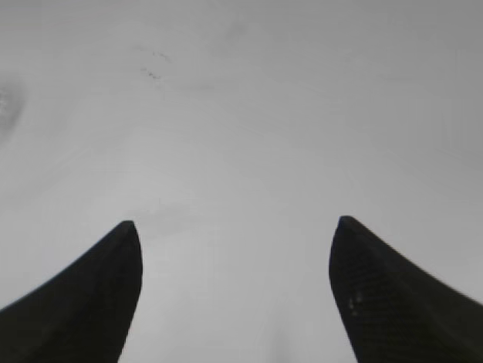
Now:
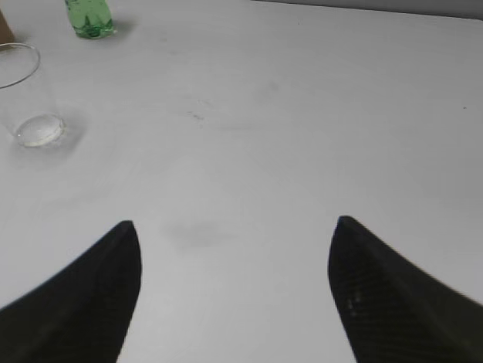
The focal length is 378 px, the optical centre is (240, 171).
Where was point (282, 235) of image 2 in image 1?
[255, 214]
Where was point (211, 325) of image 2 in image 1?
[183, 321]
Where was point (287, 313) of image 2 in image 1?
[262, 302]
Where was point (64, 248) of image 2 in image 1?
[15, 247]
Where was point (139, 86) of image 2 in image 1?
[79, 36]
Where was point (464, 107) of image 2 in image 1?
[454, 43]
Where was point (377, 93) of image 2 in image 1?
[358, 31]
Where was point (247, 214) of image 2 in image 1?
[215, 192]
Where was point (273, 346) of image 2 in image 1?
[249, 338]
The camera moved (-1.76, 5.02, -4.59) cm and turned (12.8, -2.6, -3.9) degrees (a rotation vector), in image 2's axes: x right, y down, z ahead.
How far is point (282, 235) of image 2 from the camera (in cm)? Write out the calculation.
Same point in image 1: (255, 214)
Lens distortion: small
With the camera's turn undone = (255, 214) rotated by (-12.8, 2.6, 3.9) degrees = (267, 305)
Disparity in y = 305 - 235 = 70 px
Pixels from centre = 305 - 171 = 134 px
Depth = (focal length × move down - pixels from centre × move ahead) / disparity = (378 × 5.02 - 134 × (-4.59)) / 70 = (1897.56 - (-615.06)) / 70 = 2512.62 / 70 = 35.9 cm
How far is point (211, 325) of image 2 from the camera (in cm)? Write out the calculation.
Same point in image 1: (183, 321)
Lens distortion: small
With the camera's turn undone = (183, 321) rotated by (-12.8, 2.6, 3.9) degrees = (180, 424)
Disparity in y = 424 - 325 = 99 px
Pixels from centre = 424 - 171 = 253 px
Depth = (focal length × move down - pixels from centre × move ahead) / disparity = (378 × 5.02 - 253 × (-4.59)) / 99 = (1897.56 - (-1161.27)) / 99 = 3058.83 / 99 = 30.9 cm
